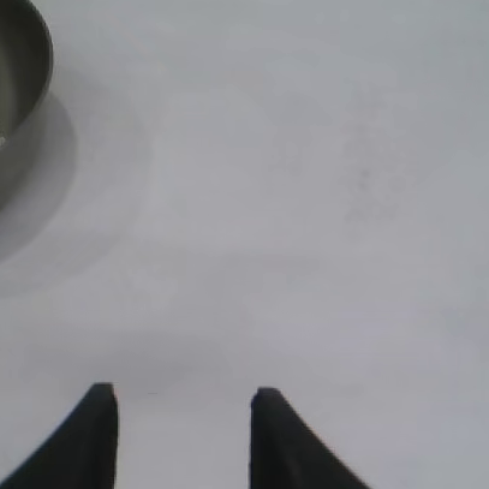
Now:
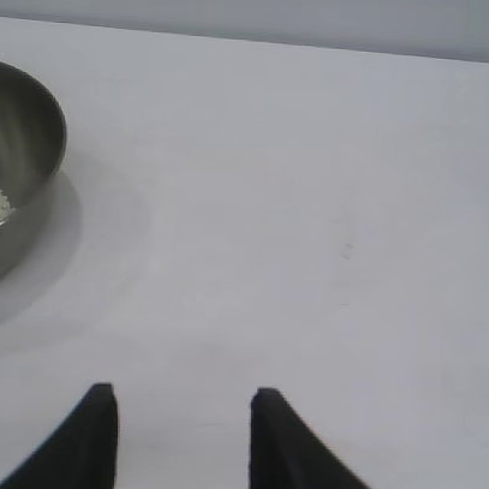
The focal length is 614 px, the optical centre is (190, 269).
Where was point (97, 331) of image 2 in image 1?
[98, 268]
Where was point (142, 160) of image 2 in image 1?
[137, 78]
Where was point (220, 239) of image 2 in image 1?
[224, 165]
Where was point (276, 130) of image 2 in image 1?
[282, 39]
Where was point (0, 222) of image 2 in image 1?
out of view
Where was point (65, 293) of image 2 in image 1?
[62, 229]
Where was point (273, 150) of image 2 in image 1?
[279, 63]
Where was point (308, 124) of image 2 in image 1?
[316, 31]
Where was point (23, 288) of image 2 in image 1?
[18, 225]
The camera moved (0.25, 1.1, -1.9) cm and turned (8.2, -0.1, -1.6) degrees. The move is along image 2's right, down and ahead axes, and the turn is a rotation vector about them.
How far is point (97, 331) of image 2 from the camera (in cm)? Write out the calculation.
Match in image 1: (98, 268)
Lens distortion: small
Without the rotation = (98, 268) rotated by (-8.2, 0.1, 1.6) degrees = (97, 354)
Shift in y = 354 - 331 = 23 px
Pixels from centre = 354 - 269 = 85 px
Depth = (focal length * move down - pixels from centre * move ahead) / shift = (614 * 1.1 - 85 * (-1.9)) / 23 = (675.4 - (-161.5)) / 23 = 836.9 / 23 = 36.4 cm
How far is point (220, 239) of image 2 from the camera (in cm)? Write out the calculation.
Match in image 1: (224, 165)
Lens distortion: small
Without the rotation = (224, 165) rotated by (-8.2, 0.1, 1.6) degrees = (226, 255)
Shift in y = 255 - 239 = 16 px
Pixels from centre = 255 - 269 = -14 px
Depth = (focal length * move down - pixels from centre * move ahead) / shift = (614 * 1.1 - (-14) * (-1.9)) / 16 = (675.4 - 26.6) / 16 = 648.8 / 16 = 40.5 cm
